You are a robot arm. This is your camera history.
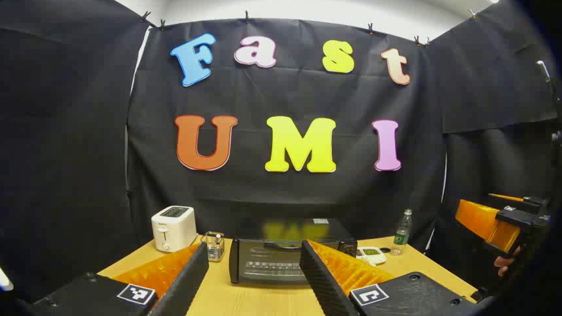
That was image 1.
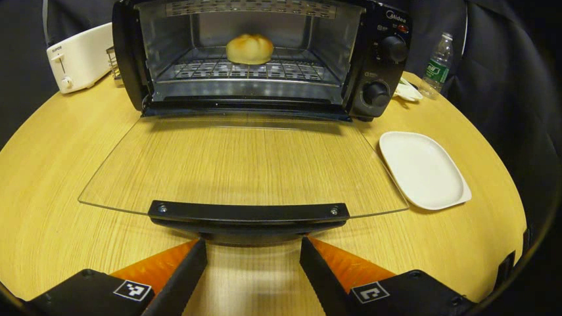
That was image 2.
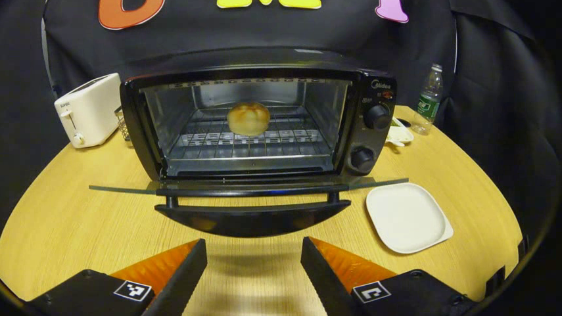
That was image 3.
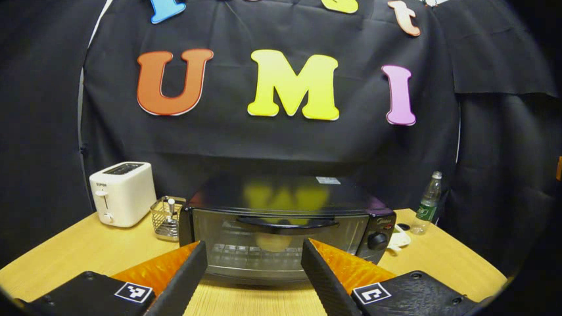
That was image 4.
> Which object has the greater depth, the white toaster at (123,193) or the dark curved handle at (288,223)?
white toaster
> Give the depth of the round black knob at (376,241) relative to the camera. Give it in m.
0.254
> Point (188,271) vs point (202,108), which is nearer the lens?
point (188,271)
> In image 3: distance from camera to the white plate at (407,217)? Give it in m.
0.243
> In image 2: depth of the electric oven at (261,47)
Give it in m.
0.241
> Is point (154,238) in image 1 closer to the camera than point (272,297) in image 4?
no
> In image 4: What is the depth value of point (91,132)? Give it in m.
0.567
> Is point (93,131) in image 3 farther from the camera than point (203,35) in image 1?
no
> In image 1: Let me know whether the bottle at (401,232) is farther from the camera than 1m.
no
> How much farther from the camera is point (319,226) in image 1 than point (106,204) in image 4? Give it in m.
0.222
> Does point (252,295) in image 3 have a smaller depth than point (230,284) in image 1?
yes
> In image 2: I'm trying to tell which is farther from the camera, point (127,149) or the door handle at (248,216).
point (127,149)
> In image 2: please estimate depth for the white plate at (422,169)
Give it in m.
0.215
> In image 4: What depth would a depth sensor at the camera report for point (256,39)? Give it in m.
0.638
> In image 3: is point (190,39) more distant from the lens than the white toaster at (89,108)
yes
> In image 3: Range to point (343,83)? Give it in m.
0.209
